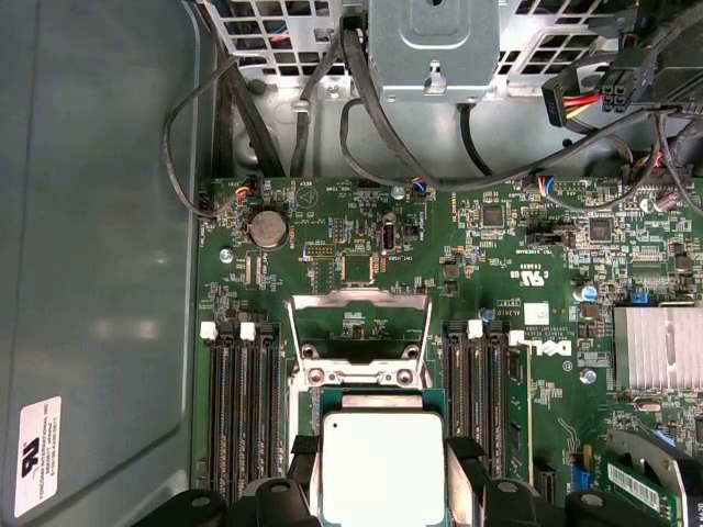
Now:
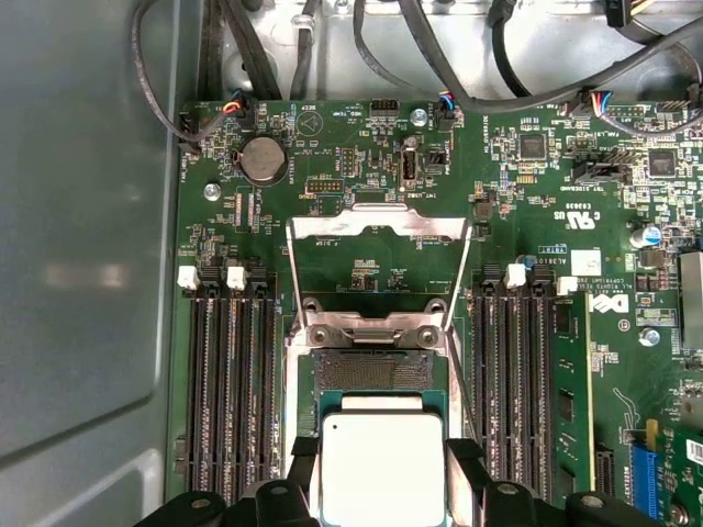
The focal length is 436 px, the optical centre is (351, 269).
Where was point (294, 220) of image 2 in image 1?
[294, 297]
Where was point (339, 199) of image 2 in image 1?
[332, 261]
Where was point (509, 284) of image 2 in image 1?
[469, 336]
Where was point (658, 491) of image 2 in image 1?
hidden
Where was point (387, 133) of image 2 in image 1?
[371, 205]
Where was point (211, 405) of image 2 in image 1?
[227, 433]
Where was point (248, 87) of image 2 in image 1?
[255, 161]
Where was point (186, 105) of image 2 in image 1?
[203, 182]
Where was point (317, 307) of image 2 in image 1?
[314, 353]
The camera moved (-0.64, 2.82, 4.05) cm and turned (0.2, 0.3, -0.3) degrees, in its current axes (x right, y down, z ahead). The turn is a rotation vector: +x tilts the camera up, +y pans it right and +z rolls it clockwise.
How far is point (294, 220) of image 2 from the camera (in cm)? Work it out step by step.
Same point in image 1: (294, 297)
Lens distortion: small
Corrected for the turn = (294, 297) rotated by (-0.2, -0.3, 0.3) degrees = (292, 298)
Disparity in y = 298 - 220 = 78 px
Pixels from centre = 298 - 269 = 29 px
Depth = (focal length * move down - pixels from centre * move ahead) / disparity = (436 * 2.82 - 29 * 4.05) / 78 = (1229.52 - 117.45) / 78 = 1112.07 / 78 = 14.3 cm
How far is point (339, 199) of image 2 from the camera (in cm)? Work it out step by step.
Same point in image 1: (332, 261)
Lens distortion: small
Corrected for the turn = (332, 261) rotated by (-0.2, -0.3, 0.3) degrees = (330, 262)
Disparity in y = 262 - 199 = 63 px
Pixels from centre = 262 - 269 = -7 px
Depth = (focal length * move down - pixels from centre * move ahead) / disparity = (436 * 2.82 - (-7) * 4.05) / 63 = (1229.52 - (-28.35)) / 63 = 1257.87 / 63 = 20.0 cm
